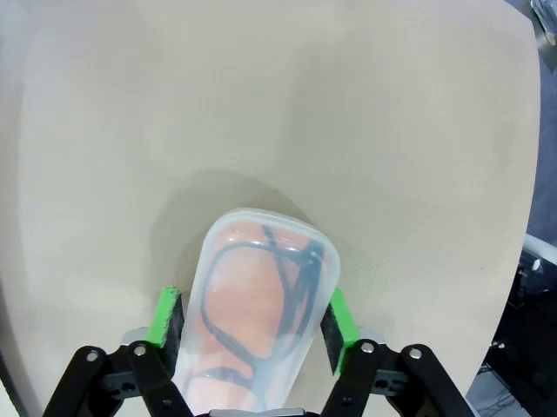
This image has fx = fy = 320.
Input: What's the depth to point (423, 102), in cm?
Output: About 14.2 centimetres.
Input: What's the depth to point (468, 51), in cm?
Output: About 13.6 centimetres.
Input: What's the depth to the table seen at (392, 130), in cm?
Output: About 14.4 centimetres.
